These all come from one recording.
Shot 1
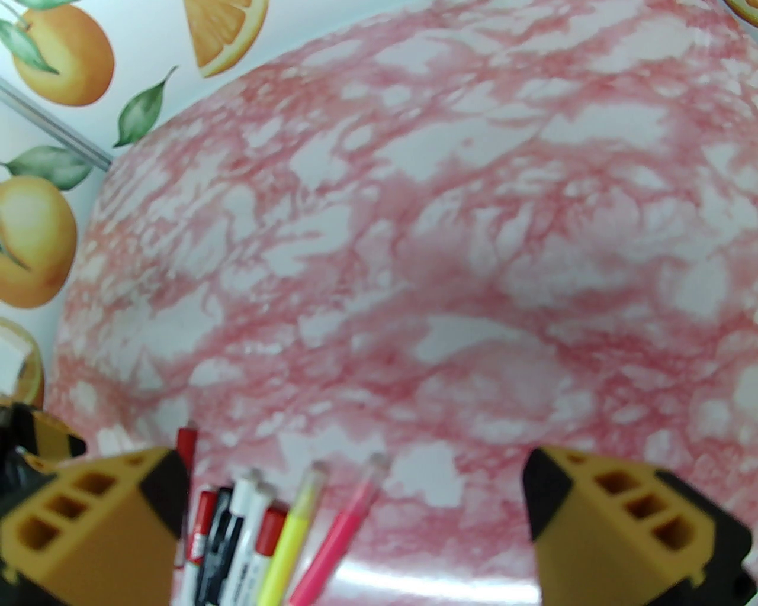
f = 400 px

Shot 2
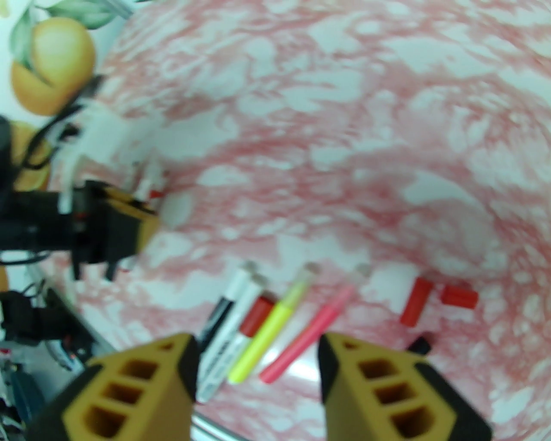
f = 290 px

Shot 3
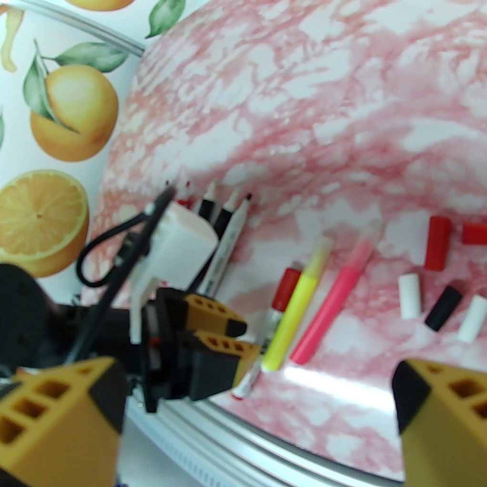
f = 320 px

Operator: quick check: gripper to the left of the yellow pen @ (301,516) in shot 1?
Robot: no
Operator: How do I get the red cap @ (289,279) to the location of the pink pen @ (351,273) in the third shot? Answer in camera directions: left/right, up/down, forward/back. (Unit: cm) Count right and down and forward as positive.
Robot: (4.4, -1.0, -3.6)
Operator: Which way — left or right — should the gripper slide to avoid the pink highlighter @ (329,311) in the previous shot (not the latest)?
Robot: left
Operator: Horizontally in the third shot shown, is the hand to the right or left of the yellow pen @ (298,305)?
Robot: left
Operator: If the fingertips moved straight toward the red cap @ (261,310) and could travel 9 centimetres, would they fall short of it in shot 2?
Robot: yes
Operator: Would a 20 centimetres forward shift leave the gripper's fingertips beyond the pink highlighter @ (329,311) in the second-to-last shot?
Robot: yes
